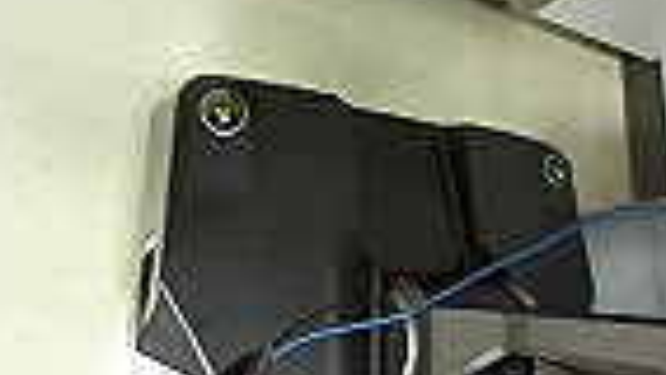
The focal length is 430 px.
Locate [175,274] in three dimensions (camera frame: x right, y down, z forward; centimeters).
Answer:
(-16.3, 9.0, 44.3)

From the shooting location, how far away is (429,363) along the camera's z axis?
402mm

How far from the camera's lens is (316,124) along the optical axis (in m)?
0.528

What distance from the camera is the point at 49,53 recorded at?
27.33 inches

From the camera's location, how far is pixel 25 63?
2.232 feet

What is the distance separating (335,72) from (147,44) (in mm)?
366

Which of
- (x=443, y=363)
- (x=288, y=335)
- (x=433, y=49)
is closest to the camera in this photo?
(x=443, y=363)

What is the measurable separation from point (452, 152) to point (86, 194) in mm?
582

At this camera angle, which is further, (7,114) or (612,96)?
(612,96)

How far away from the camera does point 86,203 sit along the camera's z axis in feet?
2.227

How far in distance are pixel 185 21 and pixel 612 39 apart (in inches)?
43.70

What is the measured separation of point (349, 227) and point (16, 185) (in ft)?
1.724

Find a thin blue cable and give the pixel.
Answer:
(466, 283)

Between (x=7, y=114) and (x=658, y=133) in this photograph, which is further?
(x=658, y=133)

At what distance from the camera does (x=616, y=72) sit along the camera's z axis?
1328mm

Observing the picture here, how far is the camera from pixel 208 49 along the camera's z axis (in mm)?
798

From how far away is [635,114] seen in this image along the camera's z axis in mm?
1240

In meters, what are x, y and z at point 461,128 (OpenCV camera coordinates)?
(0.198, -0.090, 0.655)
